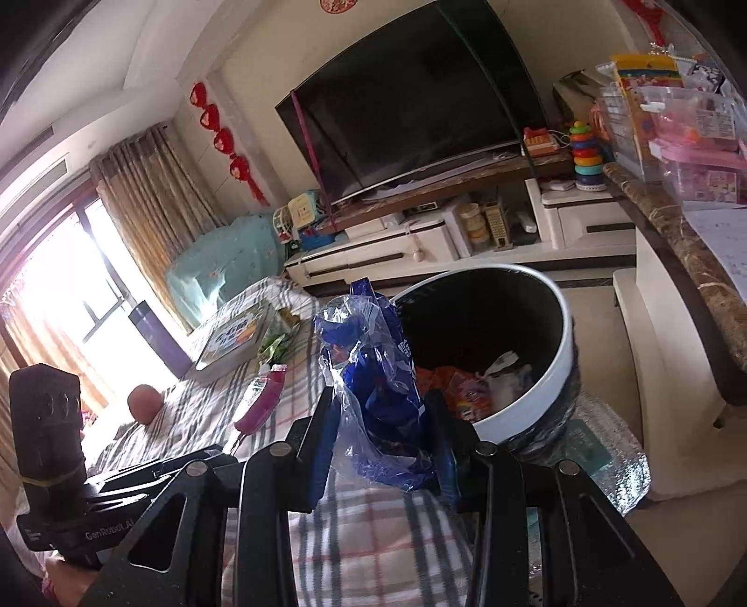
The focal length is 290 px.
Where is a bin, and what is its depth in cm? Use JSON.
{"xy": [460, 319], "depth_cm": 31.4}
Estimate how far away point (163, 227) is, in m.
1.78
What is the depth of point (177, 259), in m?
1.83
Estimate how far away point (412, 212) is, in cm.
127.9
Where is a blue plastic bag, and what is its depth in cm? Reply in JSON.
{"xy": [364, 359], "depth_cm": 10.5}
